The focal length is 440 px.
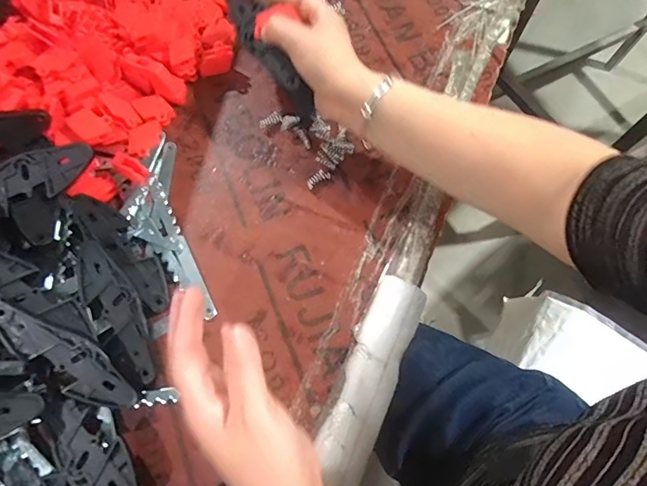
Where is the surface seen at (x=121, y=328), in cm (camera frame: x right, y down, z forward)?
(-16.7, 7.0, 36.7)

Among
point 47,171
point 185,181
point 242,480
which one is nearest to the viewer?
point 242,480

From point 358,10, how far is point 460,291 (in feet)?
2.516

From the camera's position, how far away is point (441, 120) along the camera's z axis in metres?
0.353

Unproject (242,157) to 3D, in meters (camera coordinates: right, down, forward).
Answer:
(-0.082, -0.086, 0.448)

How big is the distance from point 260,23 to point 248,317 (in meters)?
0.271

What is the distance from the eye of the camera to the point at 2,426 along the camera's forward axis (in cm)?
32.1

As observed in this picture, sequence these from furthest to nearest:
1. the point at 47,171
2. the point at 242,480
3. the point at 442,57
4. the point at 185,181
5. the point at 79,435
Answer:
the point at 442,57, the point at 185,181, the point at 47,171, the point at 79,435, the point at 242,480

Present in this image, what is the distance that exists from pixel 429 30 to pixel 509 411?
427 mm

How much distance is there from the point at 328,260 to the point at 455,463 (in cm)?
28.0

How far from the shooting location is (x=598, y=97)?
129.7 centimetres

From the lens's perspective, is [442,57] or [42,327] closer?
[42,327]

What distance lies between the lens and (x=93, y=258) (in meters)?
0.374

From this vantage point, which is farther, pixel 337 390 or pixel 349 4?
pixel 349 4

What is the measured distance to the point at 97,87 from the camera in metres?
0.443

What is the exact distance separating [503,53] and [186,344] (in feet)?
1.467

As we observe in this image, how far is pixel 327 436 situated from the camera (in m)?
0.346

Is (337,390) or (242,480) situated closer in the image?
(242,480)

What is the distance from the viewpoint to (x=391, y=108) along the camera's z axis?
364 mm

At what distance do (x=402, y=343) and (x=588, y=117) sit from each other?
122.1 centimetres

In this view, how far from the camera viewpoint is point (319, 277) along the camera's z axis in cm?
40.5

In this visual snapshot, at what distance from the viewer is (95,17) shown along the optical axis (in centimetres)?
46.3

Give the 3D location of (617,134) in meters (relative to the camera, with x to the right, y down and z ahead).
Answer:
(0.841, -0.310, 1.269)
